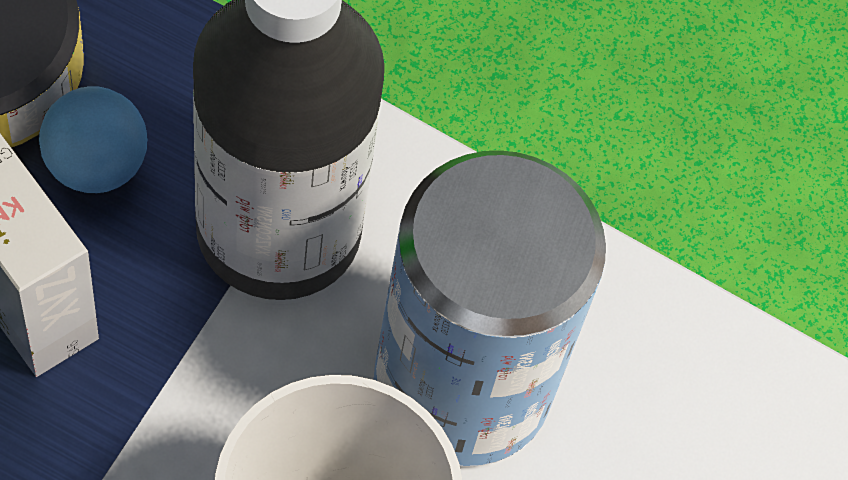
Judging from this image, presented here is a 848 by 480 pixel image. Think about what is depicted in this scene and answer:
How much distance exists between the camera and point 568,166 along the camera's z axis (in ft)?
5.53

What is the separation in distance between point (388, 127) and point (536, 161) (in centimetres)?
15.1

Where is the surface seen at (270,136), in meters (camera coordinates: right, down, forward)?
(-0.049, -0.033, 0.645)

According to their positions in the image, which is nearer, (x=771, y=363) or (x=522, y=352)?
(x=522, y=352)

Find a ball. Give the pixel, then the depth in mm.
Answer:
(93, 139), 729 mm

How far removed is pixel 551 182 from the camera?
642 mm

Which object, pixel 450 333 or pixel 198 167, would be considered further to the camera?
pixel 198 167

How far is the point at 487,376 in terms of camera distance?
2.128ft

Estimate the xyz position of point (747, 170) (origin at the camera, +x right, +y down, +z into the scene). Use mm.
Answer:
(274, -59, 1699)

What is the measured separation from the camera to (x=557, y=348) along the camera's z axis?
0.65 m

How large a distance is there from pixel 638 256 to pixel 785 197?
946 millimetres

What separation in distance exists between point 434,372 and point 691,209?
104.4 centimetres

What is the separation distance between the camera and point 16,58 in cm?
74.5

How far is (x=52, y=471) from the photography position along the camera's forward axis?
71.0cm

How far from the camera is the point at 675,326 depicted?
75.9cm

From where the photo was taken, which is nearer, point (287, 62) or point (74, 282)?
point (287, 62)

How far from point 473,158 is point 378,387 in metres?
0.08

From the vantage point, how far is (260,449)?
66.0 centimetres
